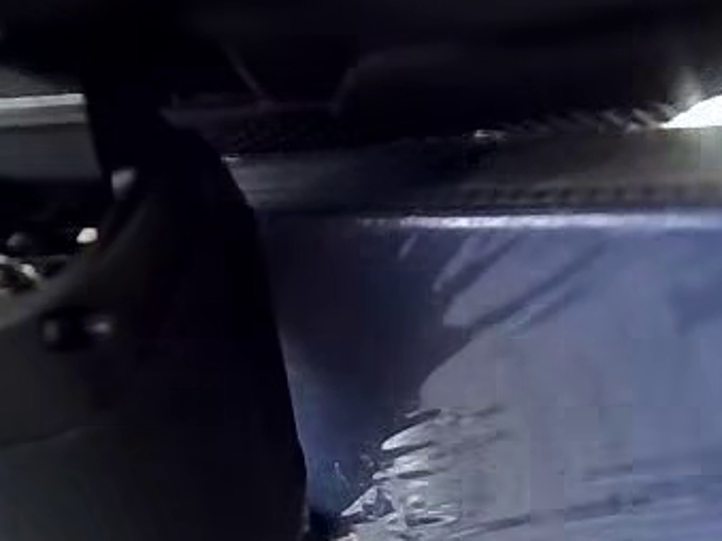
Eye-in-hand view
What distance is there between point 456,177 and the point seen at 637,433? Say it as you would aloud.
Thirty-one millimetres.
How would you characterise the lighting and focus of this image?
Dim, uneven lighting and blurry focus.
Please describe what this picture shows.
The picture shows a close view of a bluish-grey surface with bright, streaked reflections, beside a large dark shape on the left and beneath a dark area along the top.
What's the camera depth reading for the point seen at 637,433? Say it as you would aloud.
Sixty-three millimetres.
